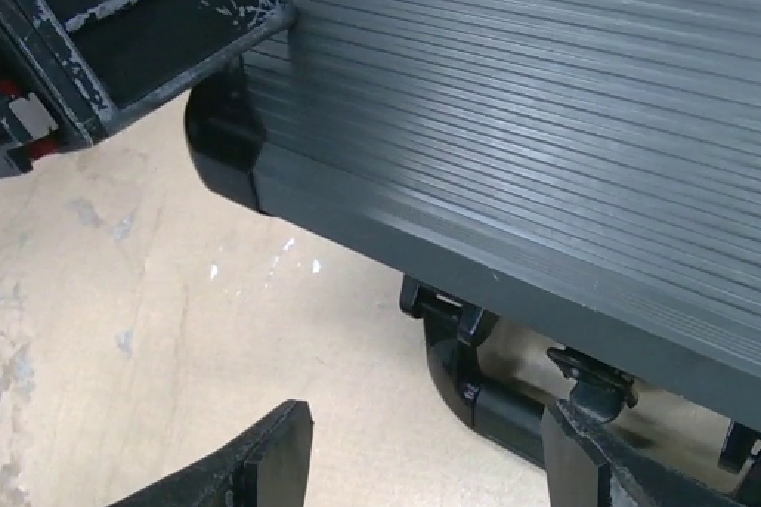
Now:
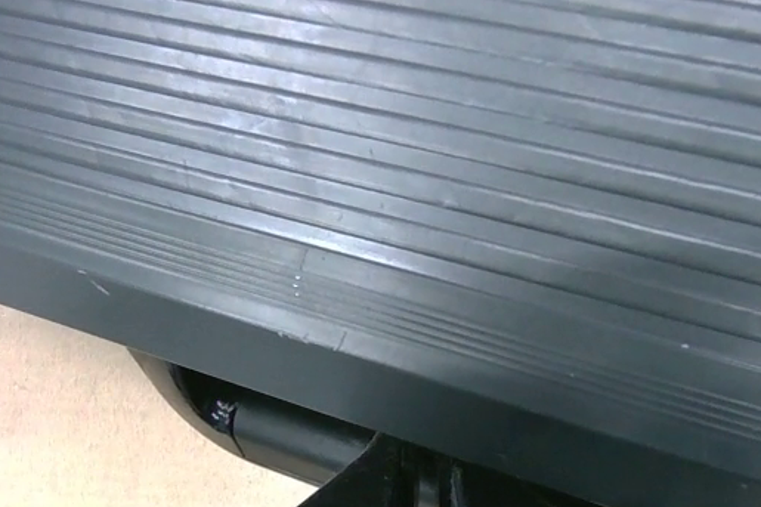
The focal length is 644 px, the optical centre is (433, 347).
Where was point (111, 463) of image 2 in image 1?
[369, 423]
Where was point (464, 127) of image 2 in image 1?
[683, 229]
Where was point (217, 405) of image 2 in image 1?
[468, 387]
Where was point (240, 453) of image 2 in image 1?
[472, 424]
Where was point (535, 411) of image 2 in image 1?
[696, 357]
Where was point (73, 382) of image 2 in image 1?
[357, 363]
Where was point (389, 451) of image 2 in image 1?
on the gripper
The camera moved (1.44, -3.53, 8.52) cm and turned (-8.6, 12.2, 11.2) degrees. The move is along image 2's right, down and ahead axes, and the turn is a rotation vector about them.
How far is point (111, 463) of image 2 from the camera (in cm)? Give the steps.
Same point in image 1: (369, 423)
Lens distortion: small
Without the rotation = (369, 423) rotated by (8.6, -12.2, -11.2) degrees = (234, 353)
Parallax in x = 234 - 111 = 123 px
Pixels from centre = 234 - 433 = -199 px
Depth = (focal length · move right - pixels from centre · move ahead) / parallax = (644 · 1.44 - (-199) · 8.52) / 123 = (927.36 - (-1695.48)) / 123 = 2622.84 / 123 = 21.3 cm
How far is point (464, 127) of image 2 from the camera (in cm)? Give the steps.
Same point in image 1: (683, 229)
Lens distortion: small
Without the rotation = (683, 229) rotated by (8.6, -12.2, -11.2) degrees = (507, 102)
Parallax in x = 507 - 464 = 43 px
Pixels from centre = 507 - 433 = 74 px
Depth = (focal length · move right - pixels from centre · move ahead) / parallax = (644 · 1.44 - 74 · 8.52) / 43 = (927.36 - 630.48) / 43 = 296.88 / 43 = 6.9 cm
